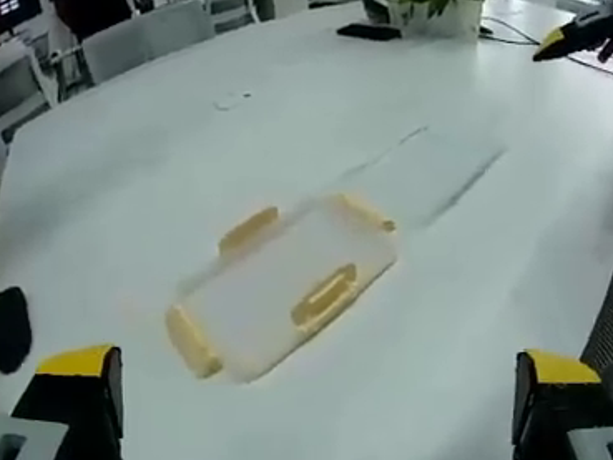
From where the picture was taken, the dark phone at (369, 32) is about 79 cm away.
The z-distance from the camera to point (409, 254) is 29 cm.
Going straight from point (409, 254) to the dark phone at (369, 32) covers 73 cm.
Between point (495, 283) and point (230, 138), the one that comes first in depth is point (495, 283).
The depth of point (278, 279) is 29 cm.
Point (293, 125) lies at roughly 47 cm from the camera.
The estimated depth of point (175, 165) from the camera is 44 cm.
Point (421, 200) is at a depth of 33 cm.
